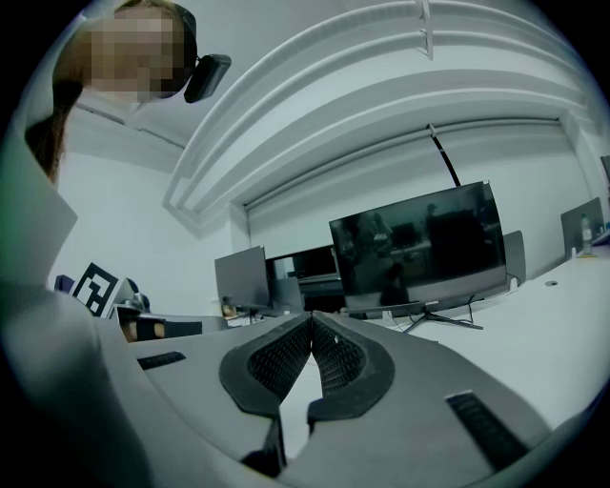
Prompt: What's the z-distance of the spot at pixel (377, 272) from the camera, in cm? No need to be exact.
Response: The camera is 46cm from the spot at pixel (377, 272).

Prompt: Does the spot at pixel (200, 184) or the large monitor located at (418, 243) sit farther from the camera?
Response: The spot at pixel (200, 184), I'd say.

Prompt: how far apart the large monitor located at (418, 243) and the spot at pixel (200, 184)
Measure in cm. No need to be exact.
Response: ~195cm

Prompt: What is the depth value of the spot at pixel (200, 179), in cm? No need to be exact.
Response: Its depth is about 110cm.

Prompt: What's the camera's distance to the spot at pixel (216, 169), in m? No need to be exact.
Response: 1.18m or so.

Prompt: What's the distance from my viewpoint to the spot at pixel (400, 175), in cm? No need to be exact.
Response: It's about 77cm away.

